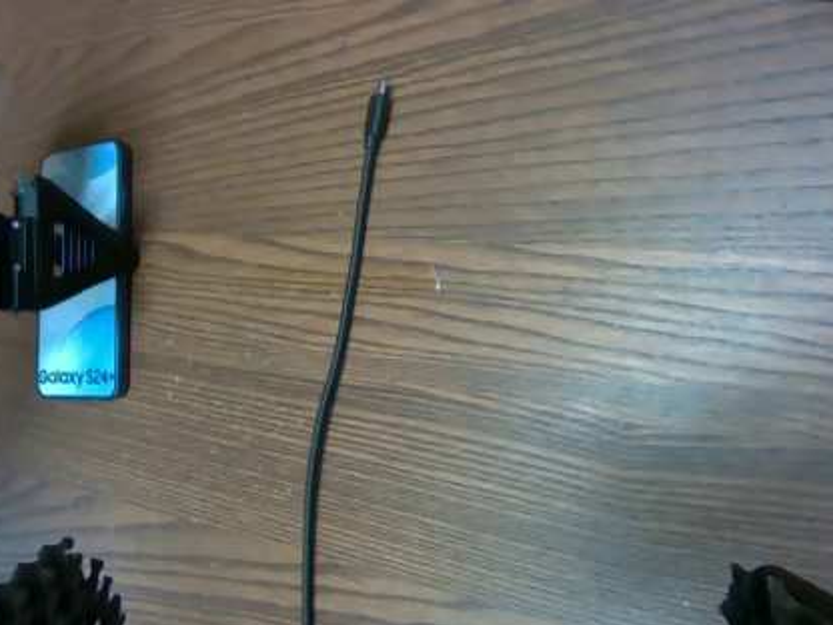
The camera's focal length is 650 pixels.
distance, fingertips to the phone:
0.37 metres
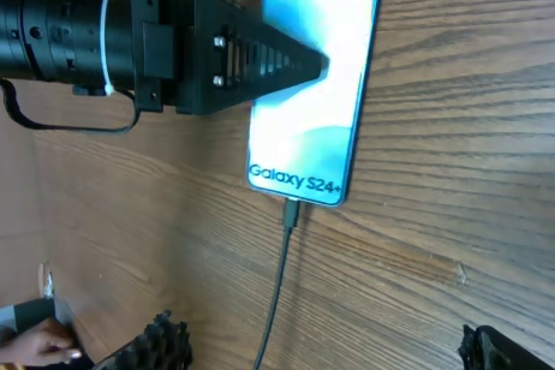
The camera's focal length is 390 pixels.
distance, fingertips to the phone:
0.21 metres
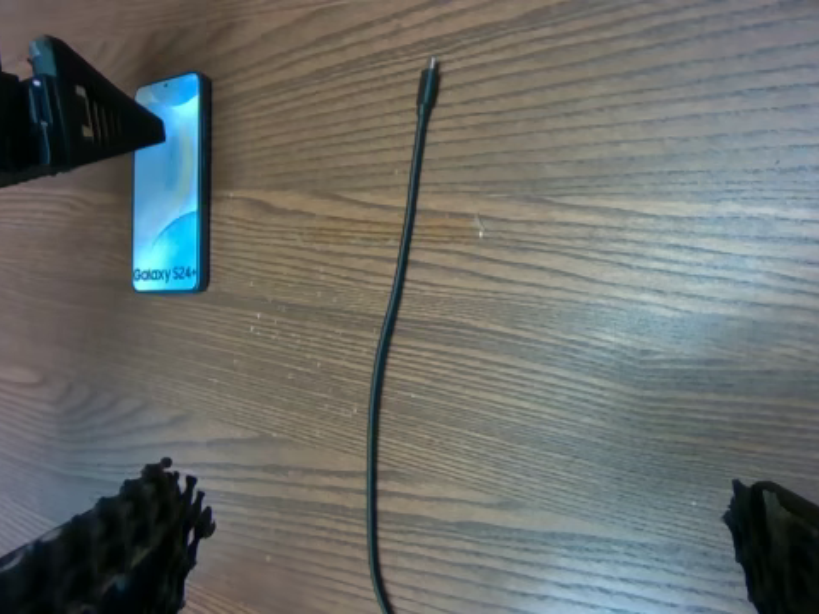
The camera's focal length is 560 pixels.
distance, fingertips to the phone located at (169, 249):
0.38 metres
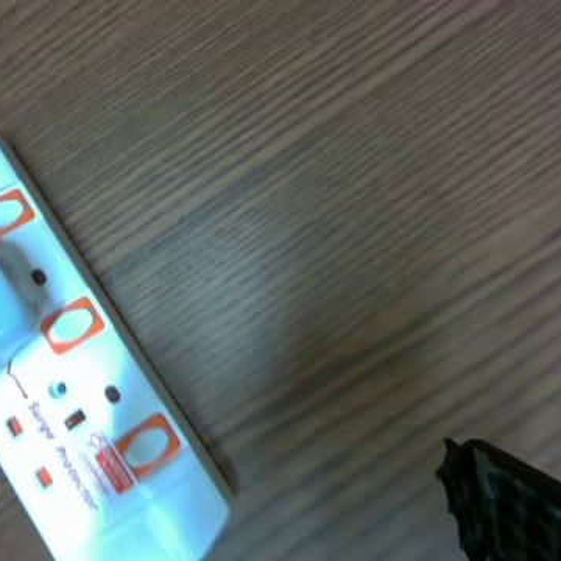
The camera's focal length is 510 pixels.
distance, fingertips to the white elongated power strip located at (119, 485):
0.11 metres
